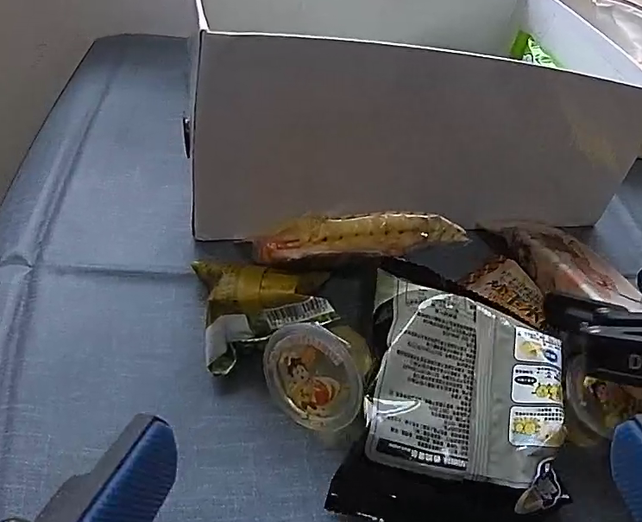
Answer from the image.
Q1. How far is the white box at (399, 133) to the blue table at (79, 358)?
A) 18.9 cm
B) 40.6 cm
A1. A

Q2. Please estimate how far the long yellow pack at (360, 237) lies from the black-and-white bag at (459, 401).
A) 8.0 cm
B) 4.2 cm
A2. A

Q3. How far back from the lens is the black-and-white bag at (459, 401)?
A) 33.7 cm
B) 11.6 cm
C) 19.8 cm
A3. C

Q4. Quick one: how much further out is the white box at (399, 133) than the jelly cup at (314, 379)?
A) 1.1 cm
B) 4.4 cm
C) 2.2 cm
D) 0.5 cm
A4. B

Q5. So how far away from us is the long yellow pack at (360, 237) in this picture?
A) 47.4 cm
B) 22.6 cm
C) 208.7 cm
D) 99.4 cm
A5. B

